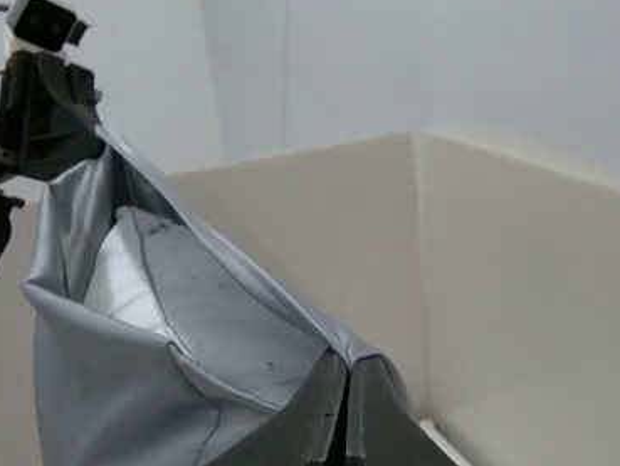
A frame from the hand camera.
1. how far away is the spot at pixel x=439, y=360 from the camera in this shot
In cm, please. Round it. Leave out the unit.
115
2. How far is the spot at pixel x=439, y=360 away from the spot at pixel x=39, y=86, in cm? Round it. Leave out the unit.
81
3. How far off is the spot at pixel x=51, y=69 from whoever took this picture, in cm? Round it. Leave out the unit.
58
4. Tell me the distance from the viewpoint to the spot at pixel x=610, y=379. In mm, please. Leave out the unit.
731
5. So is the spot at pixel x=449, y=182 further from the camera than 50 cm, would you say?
Yep.
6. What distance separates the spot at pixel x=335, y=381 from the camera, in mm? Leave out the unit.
117
